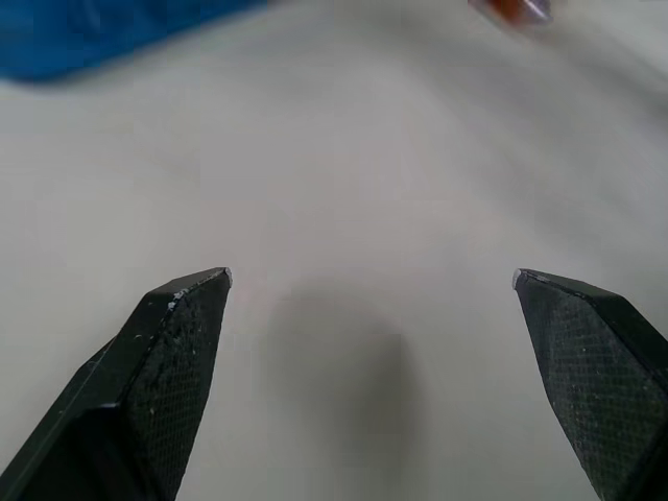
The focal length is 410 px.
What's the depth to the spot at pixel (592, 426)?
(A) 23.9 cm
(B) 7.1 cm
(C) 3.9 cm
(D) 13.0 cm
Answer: B
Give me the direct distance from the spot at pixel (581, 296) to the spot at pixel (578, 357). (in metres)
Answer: 0.011 m
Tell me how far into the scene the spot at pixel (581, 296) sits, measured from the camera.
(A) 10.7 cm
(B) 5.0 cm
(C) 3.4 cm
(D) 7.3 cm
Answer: D
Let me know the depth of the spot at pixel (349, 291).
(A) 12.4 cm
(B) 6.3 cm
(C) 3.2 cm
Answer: A
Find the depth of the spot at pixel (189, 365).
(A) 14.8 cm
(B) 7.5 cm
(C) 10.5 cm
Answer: B
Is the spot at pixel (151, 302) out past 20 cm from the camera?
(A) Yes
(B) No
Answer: B
